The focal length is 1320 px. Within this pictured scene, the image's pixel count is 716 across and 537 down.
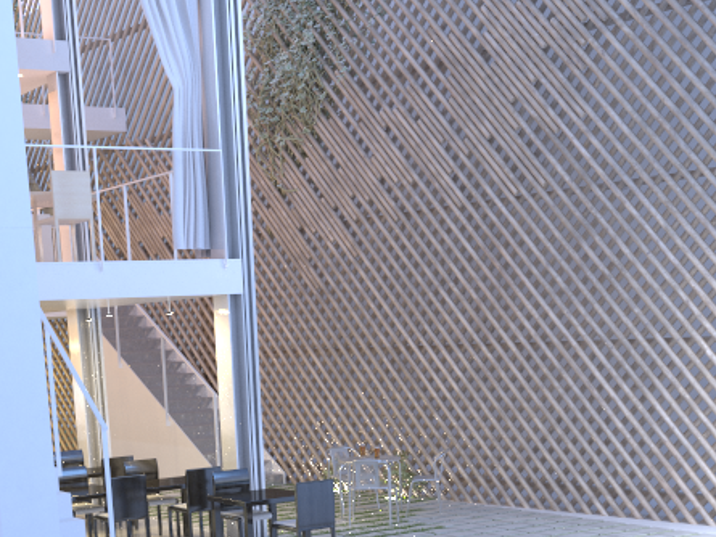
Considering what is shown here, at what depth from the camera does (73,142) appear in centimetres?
833

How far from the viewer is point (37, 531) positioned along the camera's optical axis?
409 centimetres

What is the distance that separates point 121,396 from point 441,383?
2.81 metres

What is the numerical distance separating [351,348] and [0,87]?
4796 millimetres

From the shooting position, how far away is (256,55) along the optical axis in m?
9.56

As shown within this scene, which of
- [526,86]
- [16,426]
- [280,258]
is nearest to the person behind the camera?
[16,426]

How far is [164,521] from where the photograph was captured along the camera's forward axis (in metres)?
7.57

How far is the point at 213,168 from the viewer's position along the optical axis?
6.79 meters

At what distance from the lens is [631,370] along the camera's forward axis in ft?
23.3

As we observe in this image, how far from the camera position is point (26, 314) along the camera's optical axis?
4.14 metres

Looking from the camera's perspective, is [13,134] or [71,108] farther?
[71,108]

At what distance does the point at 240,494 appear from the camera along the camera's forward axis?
6081 millimetres

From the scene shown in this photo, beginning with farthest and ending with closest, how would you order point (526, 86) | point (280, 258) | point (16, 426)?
point (280, 258) > point (526, 86) > point (16, 426)

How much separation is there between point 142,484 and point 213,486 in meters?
0.34

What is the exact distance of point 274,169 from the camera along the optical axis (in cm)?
935

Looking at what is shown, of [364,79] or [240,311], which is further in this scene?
[364,79]

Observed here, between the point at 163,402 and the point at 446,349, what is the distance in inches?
94.1

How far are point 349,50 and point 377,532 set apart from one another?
3.31 m

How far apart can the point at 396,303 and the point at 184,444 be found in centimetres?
190

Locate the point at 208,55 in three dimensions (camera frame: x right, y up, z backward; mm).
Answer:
(-715, 944, -6800)

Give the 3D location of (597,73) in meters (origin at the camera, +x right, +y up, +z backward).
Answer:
(1.19, 0.90, -7.34)

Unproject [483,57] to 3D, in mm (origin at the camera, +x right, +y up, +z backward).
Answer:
(683, 1094, -8140)

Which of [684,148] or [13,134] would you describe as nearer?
[13,134]
